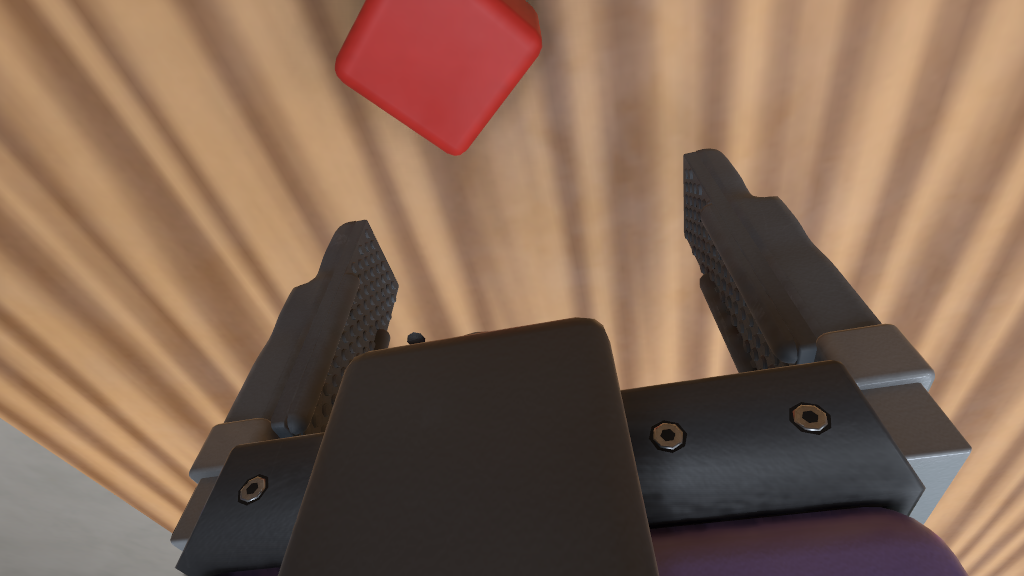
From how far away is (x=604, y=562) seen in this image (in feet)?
0.120

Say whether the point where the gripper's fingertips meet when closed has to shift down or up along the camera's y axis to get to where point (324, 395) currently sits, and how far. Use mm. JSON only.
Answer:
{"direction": "down", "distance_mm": 44}

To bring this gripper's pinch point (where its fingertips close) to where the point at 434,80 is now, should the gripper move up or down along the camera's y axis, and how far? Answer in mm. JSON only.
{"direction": "up", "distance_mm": 52}

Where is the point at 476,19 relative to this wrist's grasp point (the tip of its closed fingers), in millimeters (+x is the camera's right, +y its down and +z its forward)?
(-16, -66, 3)

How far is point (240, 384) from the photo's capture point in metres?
0.347

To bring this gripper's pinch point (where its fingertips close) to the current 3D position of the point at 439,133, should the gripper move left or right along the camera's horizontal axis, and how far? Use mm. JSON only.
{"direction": "left", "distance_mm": 31}

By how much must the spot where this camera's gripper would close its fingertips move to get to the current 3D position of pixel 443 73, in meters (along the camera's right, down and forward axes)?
(-0.028, -0.054, 0.014)

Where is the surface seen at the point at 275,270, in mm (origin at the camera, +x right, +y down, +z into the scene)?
(-133, -10, 283)

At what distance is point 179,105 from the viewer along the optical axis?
0.223m

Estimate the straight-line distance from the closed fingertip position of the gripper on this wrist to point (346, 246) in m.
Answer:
0.054

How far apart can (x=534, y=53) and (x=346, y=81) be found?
65mm

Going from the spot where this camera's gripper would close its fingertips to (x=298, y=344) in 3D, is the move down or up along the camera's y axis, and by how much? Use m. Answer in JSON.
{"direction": "down", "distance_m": 0.032}

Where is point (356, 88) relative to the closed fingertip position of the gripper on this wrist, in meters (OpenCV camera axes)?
(-0.059, -0.050, 0.018)

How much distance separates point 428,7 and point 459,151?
4.9 centimetres

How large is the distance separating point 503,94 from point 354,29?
0.053 meters

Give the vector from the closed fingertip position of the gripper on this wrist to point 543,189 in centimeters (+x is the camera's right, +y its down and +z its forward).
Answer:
(1.1, -3.0, 9.3)

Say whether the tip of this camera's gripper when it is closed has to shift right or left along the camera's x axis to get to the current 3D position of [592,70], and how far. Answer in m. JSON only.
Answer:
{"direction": "right", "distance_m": 0.030}

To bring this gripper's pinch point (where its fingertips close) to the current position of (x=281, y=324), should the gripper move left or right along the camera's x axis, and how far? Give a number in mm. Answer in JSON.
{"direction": "left", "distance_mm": 61}

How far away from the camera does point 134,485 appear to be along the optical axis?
17.14 inches

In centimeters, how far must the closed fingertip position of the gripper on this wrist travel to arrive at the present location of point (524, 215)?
10.4
